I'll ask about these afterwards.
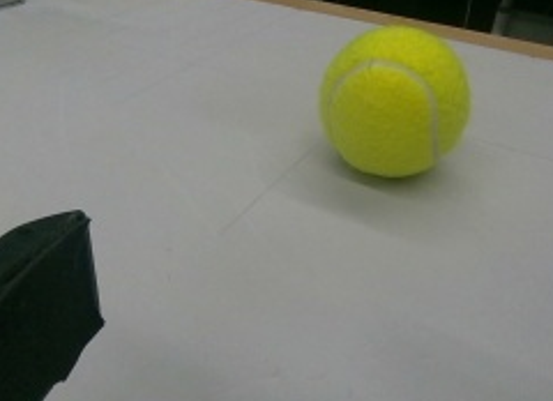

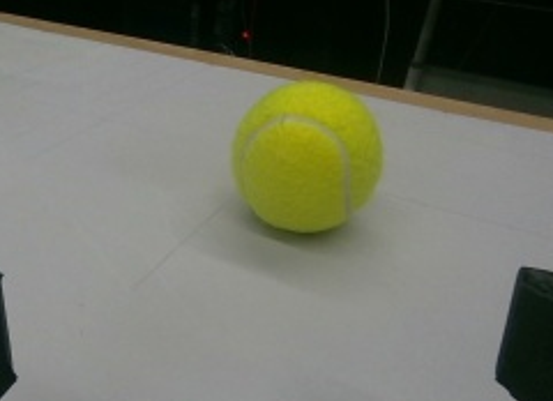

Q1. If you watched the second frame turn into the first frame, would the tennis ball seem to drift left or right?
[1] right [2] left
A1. 1

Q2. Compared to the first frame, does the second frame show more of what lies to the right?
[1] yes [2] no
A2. 1

